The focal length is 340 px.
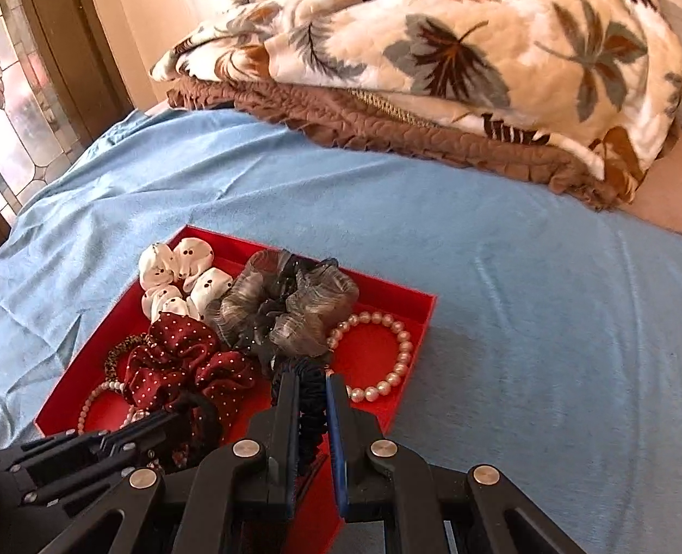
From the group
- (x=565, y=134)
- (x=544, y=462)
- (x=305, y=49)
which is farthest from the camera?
(x=305, y=49)

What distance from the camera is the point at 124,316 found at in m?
0.24

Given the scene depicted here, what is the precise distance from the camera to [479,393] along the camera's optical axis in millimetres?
210

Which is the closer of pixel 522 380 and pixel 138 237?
pixel 522 380

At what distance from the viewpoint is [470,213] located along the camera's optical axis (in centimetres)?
32.8

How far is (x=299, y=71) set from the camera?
369 millimetres

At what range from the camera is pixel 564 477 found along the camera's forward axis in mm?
160

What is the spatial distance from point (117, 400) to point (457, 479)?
0.25 metres

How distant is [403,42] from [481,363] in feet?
1.08

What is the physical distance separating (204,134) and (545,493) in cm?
60.1

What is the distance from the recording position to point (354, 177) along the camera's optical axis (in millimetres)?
376

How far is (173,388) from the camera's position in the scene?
7.38 inches

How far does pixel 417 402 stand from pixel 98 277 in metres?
0.35

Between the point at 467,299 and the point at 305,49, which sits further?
the point at 305,49

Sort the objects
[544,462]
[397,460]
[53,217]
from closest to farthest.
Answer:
[397,460] → [544,462] → [53,217]

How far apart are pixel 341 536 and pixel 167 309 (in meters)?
0.20

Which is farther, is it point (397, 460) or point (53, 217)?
point (53, 217)

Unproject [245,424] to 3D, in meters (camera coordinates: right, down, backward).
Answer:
(-0.063, 0.098, -0.200)

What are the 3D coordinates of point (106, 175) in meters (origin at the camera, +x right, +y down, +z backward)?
(-0.401, -0.186, -0.458)

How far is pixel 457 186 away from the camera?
36.1 cm

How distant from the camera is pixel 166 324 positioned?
210 mm

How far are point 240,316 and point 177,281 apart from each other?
0.08 metres

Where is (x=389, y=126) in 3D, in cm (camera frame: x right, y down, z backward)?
(6.3, -18.8, -38.6)
